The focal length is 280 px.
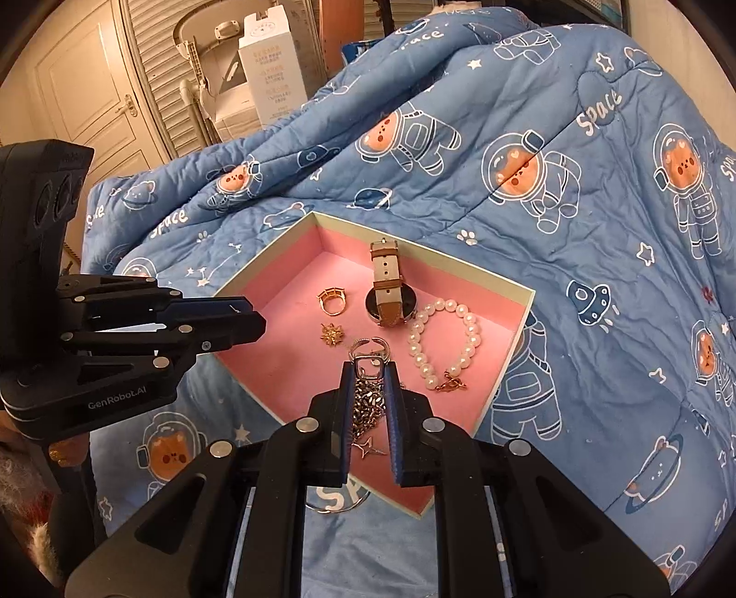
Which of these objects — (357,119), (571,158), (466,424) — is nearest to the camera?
(466,424)

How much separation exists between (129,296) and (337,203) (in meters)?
0.26

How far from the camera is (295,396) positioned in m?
0.19

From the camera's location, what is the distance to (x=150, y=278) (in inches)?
5.59

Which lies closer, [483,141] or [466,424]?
[466,424]

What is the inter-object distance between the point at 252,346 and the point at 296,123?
0.26 meters

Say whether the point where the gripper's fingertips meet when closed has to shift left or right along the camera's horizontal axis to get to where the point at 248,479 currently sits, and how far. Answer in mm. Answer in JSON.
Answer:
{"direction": "left", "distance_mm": 35}

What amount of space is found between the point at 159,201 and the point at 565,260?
49.3cm

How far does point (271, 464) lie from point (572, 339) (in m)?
0.22

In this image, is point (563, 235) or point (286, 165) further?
point (286, 165)

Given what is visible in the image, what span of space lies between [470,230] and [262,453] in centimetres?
25.7

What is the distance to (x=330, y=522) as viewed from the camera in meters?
0.13

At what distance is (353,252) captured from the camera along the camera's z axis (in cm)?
25.4

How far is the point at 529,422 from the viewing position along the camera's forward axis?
14.9cm

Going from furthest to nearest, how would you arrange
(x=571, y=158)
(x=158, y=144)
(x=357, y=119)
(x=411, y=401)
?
1. (x=158, y=144)
2. (x=357, y=119)
3. (x=571, y=158)
4. (x=411, y=401)

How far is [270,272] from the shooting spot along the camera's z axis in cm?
23.4

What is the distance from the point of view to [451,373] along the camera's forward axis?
17.9 cm

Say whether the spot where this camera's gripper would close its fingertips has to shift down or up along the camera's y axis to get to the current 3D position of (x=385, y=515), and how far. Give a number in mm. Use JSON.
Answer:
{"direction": "down", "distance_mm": 93}

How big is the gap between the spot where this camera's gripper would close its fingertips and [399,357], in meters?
0.07

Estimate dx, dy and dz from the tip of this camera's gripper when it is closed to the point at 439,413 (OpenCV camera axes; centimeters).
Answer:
(4.6, 3.8, 3.8)

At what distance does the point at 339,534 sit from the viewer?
0.409 ft

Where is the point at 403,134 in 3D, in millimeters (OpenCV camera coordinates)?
(35, -160, 246)

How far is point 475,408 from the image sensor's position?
165 millimetres

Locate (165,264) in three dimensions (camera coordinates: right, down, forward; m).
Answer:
(-0.256, -0.041, 0.291)

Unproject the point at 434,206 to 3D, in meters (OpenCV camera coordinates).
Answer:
(0.070, -0.094, 0.278)

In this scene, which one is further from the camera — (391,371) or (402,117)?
(402,117)
